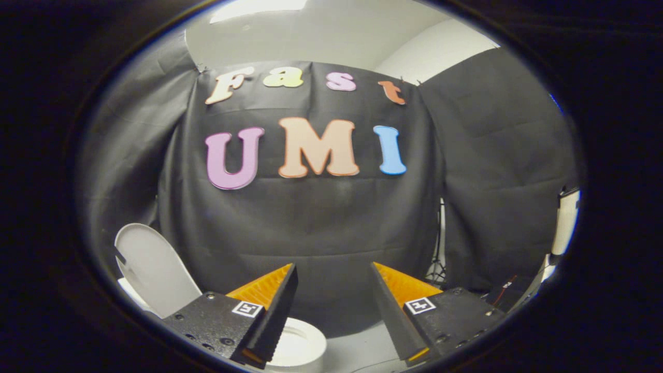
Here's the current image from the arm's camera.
lens-to-point at x=400, y=244 distance: 0.702 meters
depth at the point at x=210, y=269: 0.454 meters
distance between the point at x=241, y=102 and the point at x=226, y=288: 1.015 meters
distance from camera to the point at x=342, y=189: 0.674 meters
the point at x=226, y=288 distance from viewpoint: 0.456 meters
far object the point at x=397, y=203 vs the point at x=243, y=214: the point at x=397, y=203
the point at x=241, y=102 observed depth: 0.637 meters
